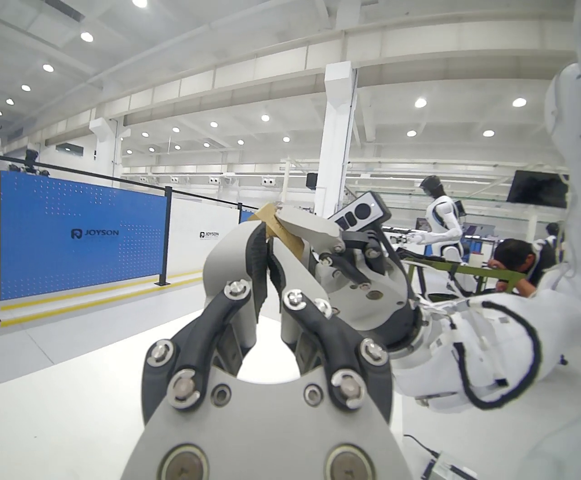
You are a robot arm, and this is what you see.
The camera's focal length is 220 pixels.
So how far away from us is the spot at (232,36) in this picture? Close to 13.2 ft.
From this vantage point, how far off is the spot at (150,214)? Approximately 7.1 ft.
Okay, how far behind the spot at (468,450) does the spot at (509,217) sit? It's 15.7 ft deeper.
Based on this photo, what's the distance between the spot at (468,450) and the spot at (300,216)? Around 5.0 ft.
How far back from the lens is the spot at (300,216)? Maybe 0.5 ft.
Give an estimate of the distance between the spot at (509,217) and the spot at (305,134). Approximately 20.5 ft.
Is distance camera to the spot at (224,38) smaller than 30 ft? yes
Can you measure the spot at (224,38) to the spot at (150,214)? Best guess: 13.8 ft.
